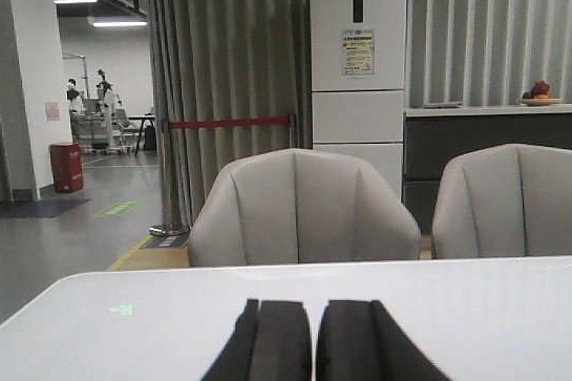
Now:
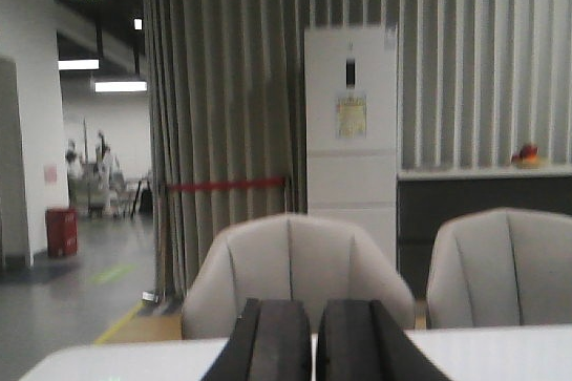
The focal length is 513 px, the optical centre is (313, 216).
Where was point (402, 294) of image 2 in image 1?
[407, 227]
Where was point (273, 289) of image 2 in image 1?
[279, 220]
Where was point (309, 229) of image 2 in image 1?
[314, 162]
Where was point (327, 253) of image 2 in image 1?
[333, 186]
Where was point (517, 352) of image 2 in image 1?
[521, 280]
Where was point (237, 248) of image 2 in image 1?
[242, 180]
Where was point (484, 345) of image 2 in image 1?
[488, 275]
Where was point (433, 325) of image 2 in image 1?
[438, 256]
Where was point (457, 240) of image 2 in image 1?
[465, 174]
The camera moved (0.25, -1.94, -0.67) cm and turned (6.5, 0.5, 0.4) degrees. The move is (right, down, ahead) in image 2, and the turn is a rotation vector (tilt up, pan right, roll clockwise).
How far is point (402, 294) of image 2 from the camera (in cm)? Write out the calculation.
Match in image 1: (407, 227)
Lens distortion: small
Without the rotation = (407, 227) rotated by (-6.5, -0.5, -0.4) degrees = (403, 285)
Shift in y = 285 - 294 = -9 px, too small to triangulate
Depth ≈ 108.5 cm
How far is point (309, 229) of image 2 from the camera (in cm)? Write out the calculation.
Match in image 1: (314, 162)
Lens distortion: small
Without the rotation = (314, 162) rotated by (-6.5, -0.5, -0.4) degrees = (309, 220)
Shift in y = 220 - 229 = -9 px, too small to triangulate
Depth ≈ 119.6 cm
